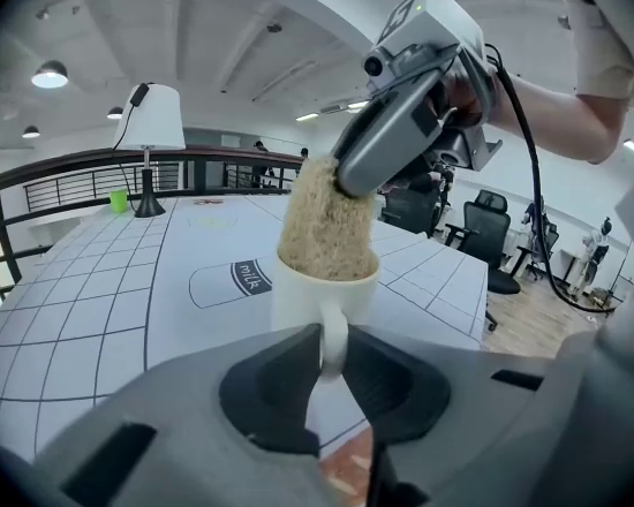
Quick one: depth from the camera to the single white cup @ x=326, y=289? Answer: 4.3 in
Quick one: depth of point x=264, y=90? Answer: 139.5 in
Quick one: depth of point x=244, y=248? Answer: 12.8 in
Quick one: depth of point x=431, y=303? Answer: 9.1 in
